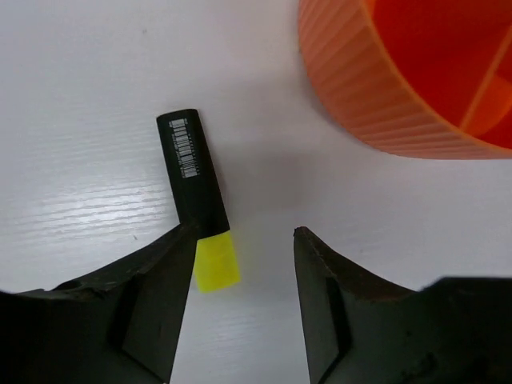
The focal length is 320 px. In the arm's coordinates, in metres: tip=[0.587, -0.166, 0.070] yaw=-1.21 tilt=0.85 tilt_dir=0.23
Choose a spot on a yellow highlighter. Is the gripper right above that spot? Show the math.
Yellow highlighter: pixel (196, 188)
Spot straight below the gripper: (235, 218)
Error right in the picture ≈ -0.024 m
Error up in the picture ≈ 0.019 m
Picture right, in the arm's axes = (cos(yaw), sin(yaw)) = (cos(-1.21), sin(-1.21)) = (0.353, -0.936)
Picture up, in the arm's axes = (-sin(yaw), cos(yaw)) = (0.936, 0.353)
Move = error right * picture right + error up * picture up = -0.024 * (0.353, -0.936) + 0.019 * (0.936, 0.353) = (0.009, 0.029) m
New position = tip + move = (0.587, -0.166) + (0.009, 0.029) = (0.596, -0.137) m
Distance to move = sqrt(0.009^2 + 0.029^2) = 0.030 m
Lined up (within 0.02 m)? 0.030 >= 0.02, so no
